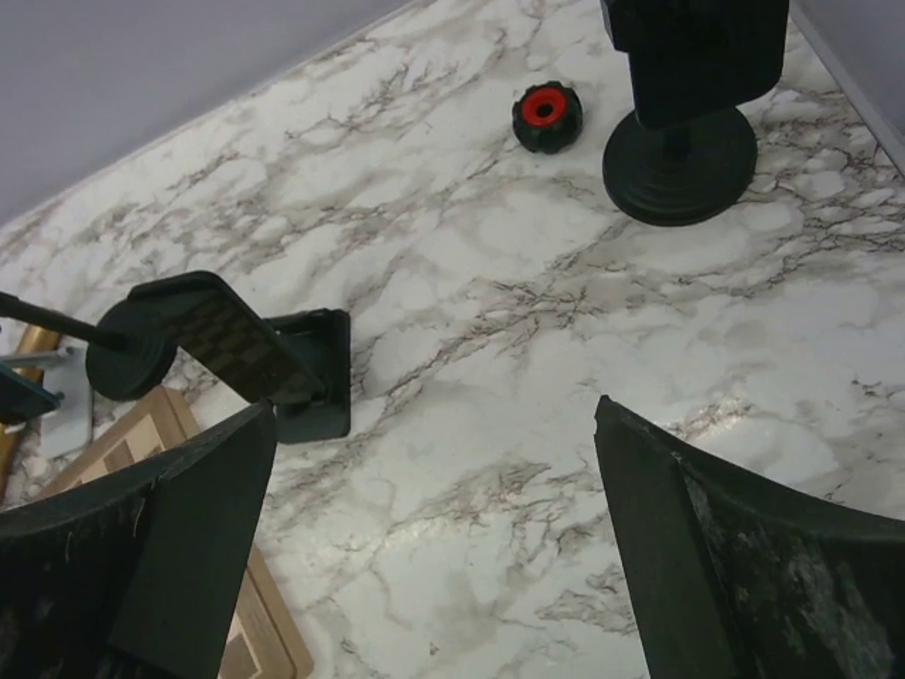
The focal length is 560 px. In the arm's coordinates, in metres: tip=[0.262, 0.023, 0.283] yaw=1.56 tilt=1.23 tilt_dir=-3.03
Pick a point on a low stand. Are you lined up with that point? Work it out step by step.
Low stand: pixel (676, 176)
Going straight down, the gripper lands at: (579, 490)
Error right in the picture ≈ 0.095 m
Error up in the picture ≈ 0.226 m
Picture right, in the arm's axes = (cos(yaw), sin(yaw)) = (cos(1.56), sin(1.56)) = (0.011, 1.000)
Picture up, in the arm's axes = (-sin(yaw), cos(yaw)) = (-1.000, 0.011)
Move = error right · picture right + error up · picture up = 0.095 · (0.011, 1.000) + 0.226 · (-1.000, 0.011) = (-0.225, 0.097) m
New position = tip + move = (0.262, 0.023) + (-0.225, 0.097) = (0.037, 0.120) m
Distance to move = √((-0.225)² + 0.097²) = 0.245 m
Lined up (within 0.02 m)? 0.245 ≥ 0.02, so no
